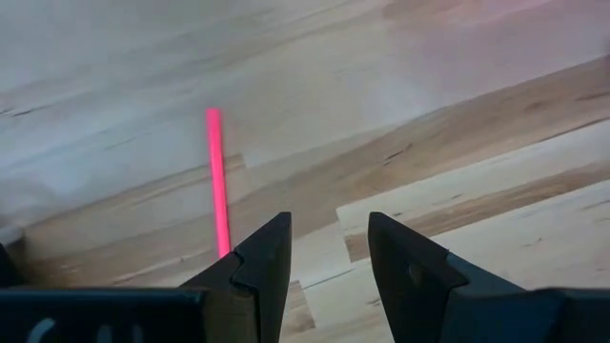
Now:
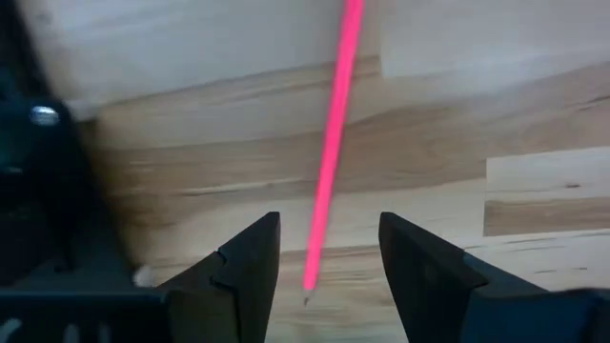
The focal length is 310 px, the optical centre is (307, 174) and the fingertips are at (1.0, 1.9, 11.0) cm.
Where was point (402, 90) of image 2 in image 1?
[262, 173]
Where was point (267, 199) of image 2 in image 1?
[182, 271]
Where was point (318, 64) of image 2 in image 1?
[197, 166]
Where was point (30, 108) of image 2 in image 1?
out of view
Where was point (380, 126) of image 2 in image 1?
[253, 200]
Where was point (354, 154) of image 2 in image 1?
[239, 225]
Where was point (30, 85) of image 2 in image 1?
out of view
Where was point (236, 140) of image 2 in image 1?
[148, 231]
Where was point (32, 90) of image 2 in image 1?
out of view
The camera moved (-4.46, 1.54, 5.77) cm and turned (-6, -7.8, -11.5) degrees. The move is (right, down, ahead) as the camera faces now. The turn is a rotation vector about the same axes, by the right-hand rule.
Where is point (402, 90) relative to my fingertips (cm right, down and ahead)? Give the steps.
Match in image 1: (262, 173)
Lens distortion: small
With the camera's turn undone = (262, 173) rotated by (6, 7.8, 11.5) degrees = (308, 136)
Shift in x = 308 − 402 = -94 px
Pixels from centre = 308 − 307 = 1 px
Depth = (focal length × move right − pixels from centre × move ahead) / shift = (310 × (-4.46) − 1 × 5.77) / (-94) = (-1382.6 − 5.77) / (-94) = -1388.37 / (-94) = 14.8 cm
Right of the camera = (x − centre x) × depth / focal length = (402 − 307) × 14.8 / 310 = 4.5 cm
Down from the camera = (y − centre y) × depth / focal length = (90 − 174) × 14.8 / 310 = -4.0 cm
Offset = (right, down, depth) − fingertips = (4.5, -4.0, 14.8) − (1.0, 1.9, 11.0) = (3.5, -5.9, 3.8) cm
If I closed now, would that point be between the fingertips? no
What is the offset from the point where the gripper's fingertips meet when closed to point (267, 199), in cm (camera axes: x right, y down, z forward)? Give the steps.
Match in image 1: (182, 271)
Lens distortion: small
With the camera's turn undone = (182, 271) rotated by (6, 7.8, 11.5) degrees = (218, 212)
Shift in x = 218 − 267 = -49 px
Pixels from centre = 218 − 307 = -89 px
Depth = (focal length × move right − pixels from centre × move ahead) / shift = (310 × (-4.46) − (-89) × 5.77) / (-49) = (-1382.6 − (-513.53)) / (-49) = -869.07 / (-49) = 17.7 cm
Right of the camera = (x − centre x) × depth / focal length = (267 − 307) × 17.7 / 310 = -2.3 cm
Down from the camera = (y − centre y) × depth / focal length = (199 − 174) × 17.7 / 310 = 1.4 cm
Offset = (right, down, depth) − fingertips = (-2.3, 1.4, 17.7) − (1.0, 1.9, 11.0) = (-3.3, -0.5, 6.7) cm
If I closed now, would that point be between the fingertips? no
